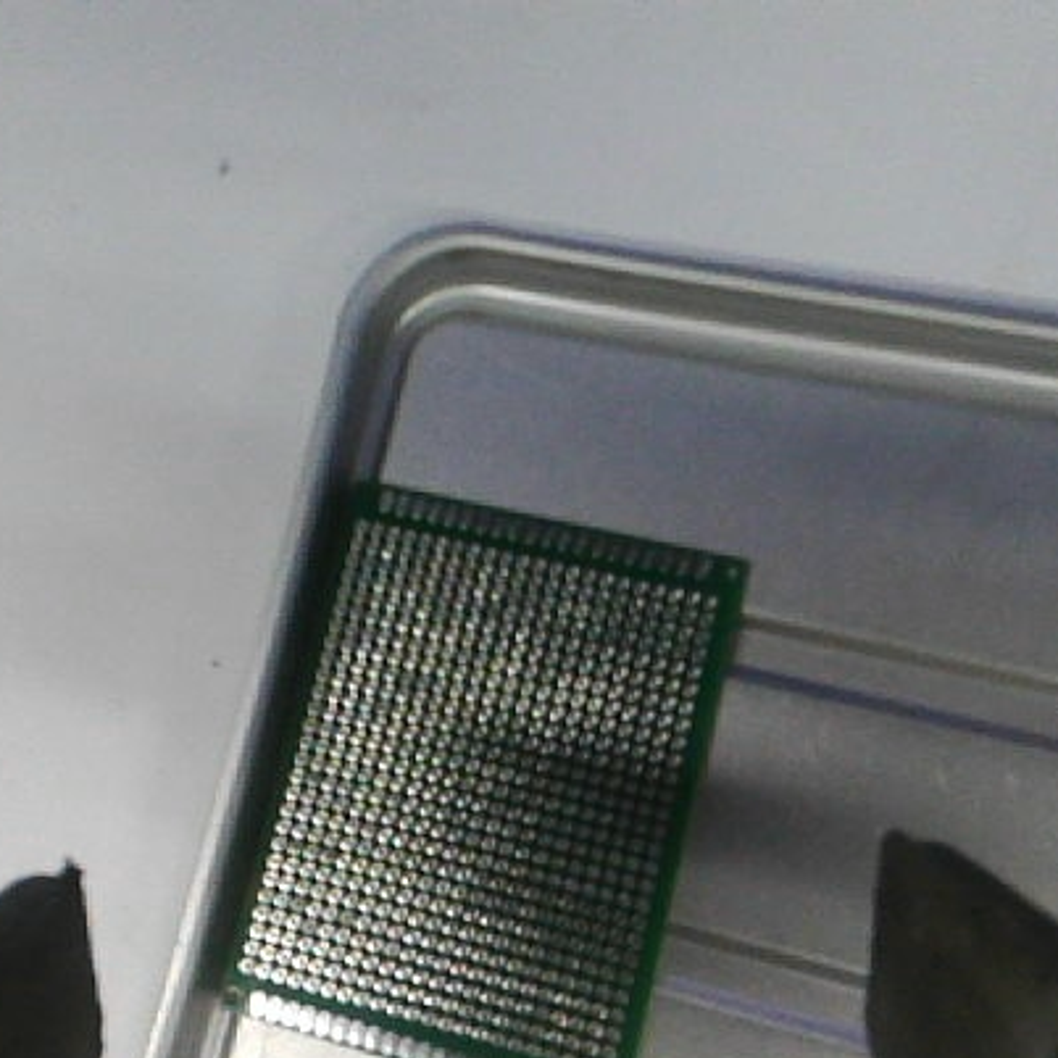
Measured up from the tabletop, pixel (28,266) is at 0.0 centimeters.
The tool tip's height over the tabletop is 7.4 centimeters.
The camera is 19.3 centimeters above the tabletop.
